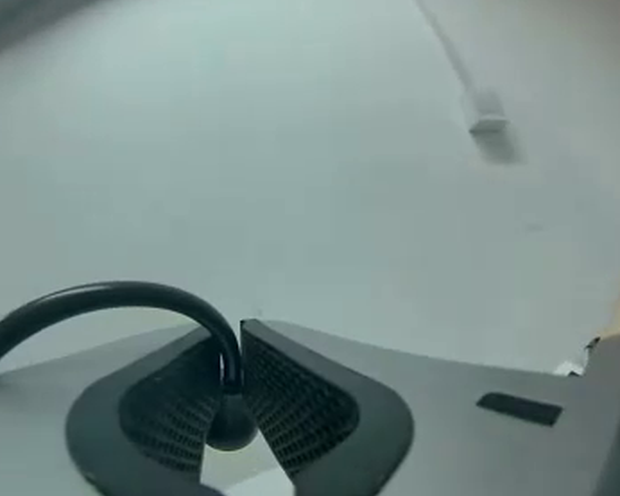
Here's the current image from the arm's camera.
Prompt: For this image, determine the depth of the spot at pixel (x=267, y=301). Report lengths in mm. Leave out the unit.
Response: 506

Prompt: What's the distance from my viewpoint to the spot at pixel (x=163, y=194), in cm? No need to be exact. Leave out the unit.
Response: 52

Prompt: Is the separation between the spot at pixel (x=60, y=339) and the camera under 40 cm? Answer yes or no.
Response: No

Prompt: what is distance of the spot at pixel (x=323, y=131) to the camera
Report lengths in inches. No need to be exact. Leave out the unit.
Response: 21

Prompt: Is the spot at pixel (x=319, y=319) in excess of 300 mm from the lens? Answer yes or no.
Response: Yes

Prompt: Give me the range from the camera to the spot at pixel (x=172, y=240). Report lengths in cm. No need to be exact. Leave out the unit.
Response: 51

